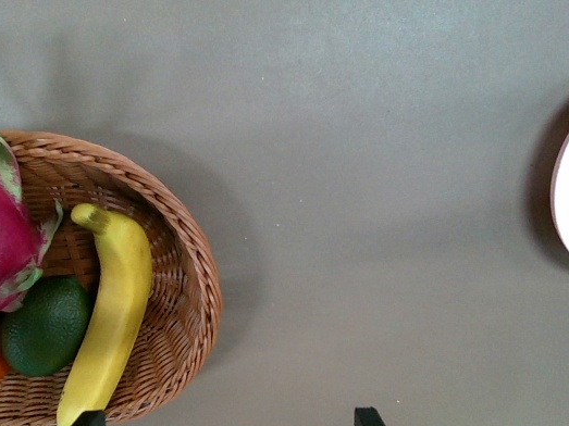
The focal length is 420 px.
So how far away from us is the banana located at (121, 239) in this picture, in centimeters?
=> Its depth is about 30.7cm.
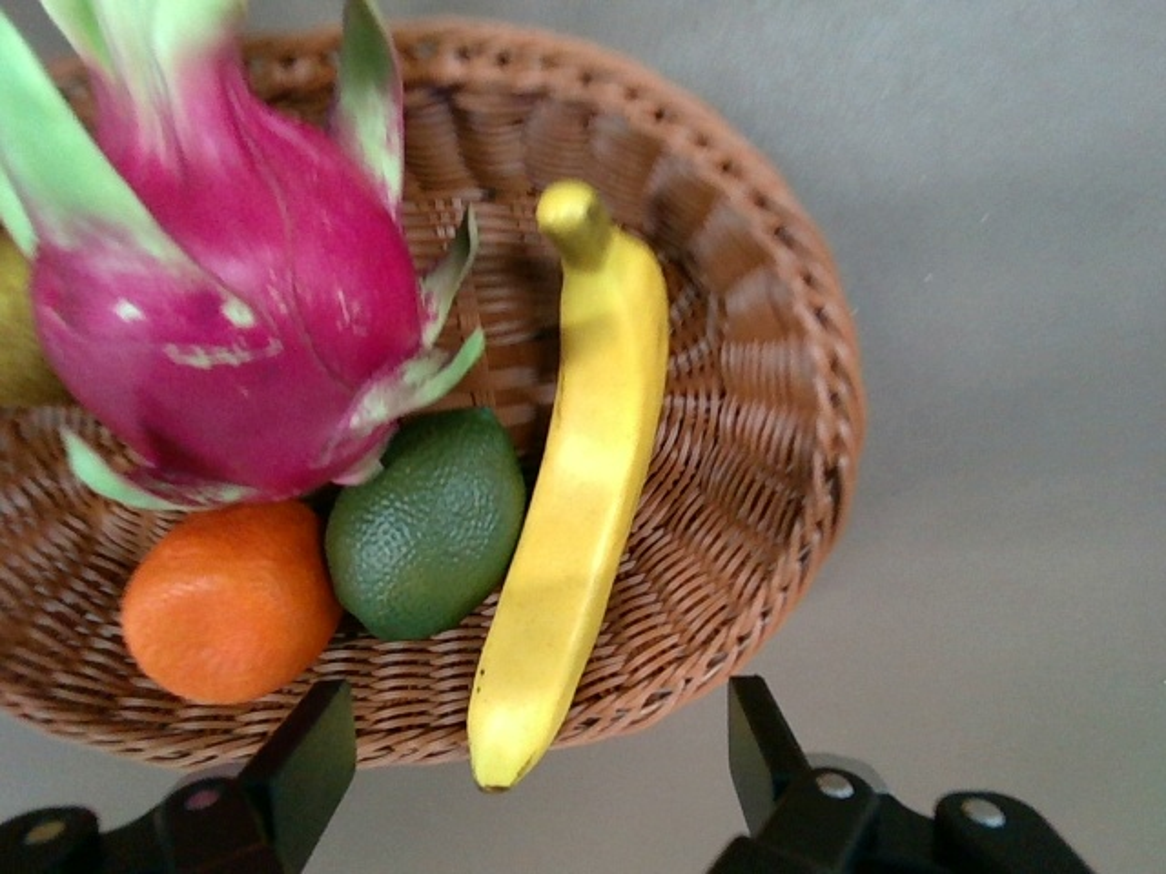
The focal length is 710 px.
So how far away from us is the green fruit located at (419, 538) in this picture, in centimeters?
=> Its depth is about 23.1cm.
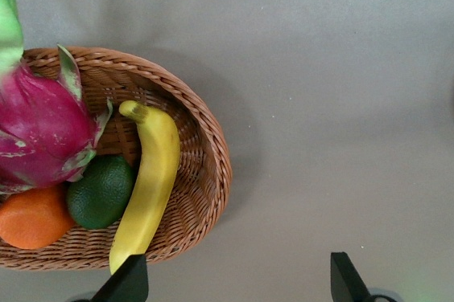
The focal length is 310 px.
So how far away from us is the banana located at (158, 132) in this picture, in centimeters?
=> Its depth is about 30.9cm.
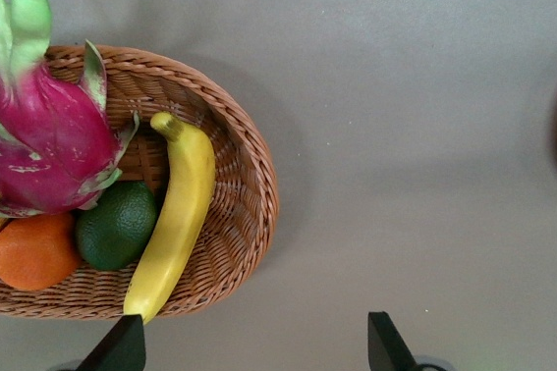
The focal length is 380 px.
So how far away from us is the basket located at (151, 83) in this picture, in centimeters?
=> Its depth is about 31.6cm.
